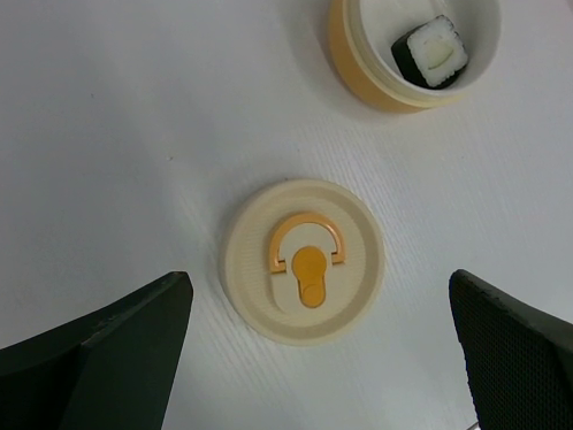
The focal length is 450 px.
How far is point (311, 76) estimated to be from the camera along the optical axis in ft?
1.051

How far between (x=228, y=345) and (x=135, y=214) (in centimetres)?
10.7

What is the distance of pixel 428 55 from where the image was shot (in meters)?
0.306

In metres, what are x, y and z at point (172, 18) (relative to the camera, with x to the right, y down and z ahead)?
(-0.073, -0.126, 0.295)

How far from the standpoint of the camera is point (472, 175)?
14.15 inches

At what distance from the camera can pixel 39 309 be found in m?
0.277

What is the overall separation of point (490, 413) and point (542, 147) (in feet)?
1.109

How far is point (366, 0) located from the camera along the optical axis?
0.324 m

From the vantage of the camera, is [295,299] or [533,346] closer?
[533,346]

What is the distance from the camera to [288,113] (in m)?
0.316

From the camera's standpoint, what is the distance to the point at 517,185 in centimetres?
37.2

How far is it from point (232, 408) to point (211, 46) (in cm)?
24.6

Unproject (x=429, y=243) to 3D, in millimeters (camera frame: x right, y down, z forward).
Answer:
(113, 22, 349)

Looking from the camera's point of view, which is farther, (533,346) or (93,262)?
(93,262)

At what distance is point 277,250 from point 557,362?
0.230 meters

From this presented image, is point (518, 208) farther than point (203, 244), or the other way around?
point (518, 208)

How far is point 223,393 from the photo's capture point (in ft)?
1.010
